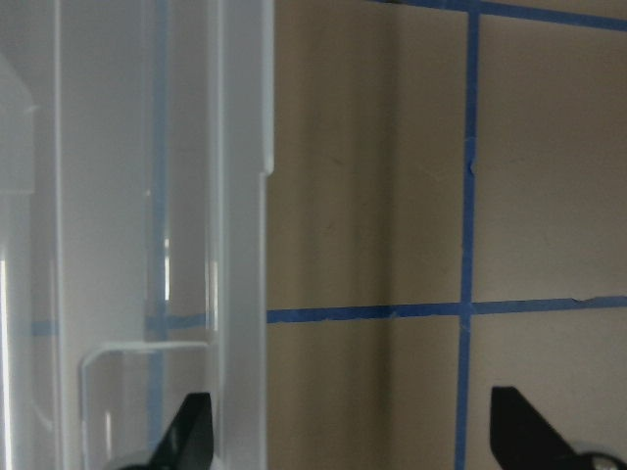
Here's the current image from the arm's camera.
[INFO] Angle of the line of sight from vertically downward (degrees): 13
